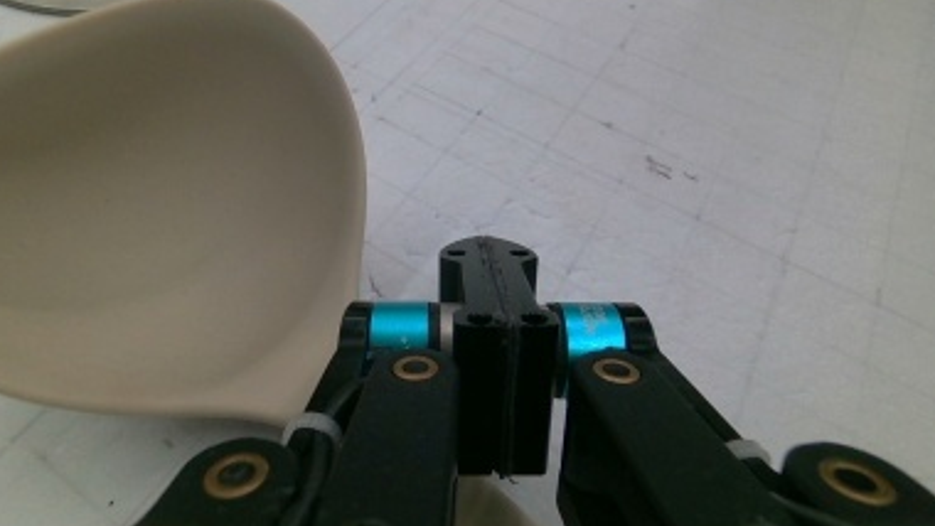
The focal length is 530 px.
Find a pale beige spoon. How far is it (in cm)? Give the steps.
Position in the image: (139, 163)
Edge pixels: (136, 1), (136, 411)
Span in the image = 411 - 1 = 410 px
True span: about 7.2 cm
Distance = focal length * true span / span in the image = 530 * 7.2 / 410 = 9.3 cm
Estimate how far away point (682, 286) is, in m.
0.14
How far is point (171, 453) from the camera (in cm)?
10.7
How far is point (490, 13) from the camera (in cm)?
19.5
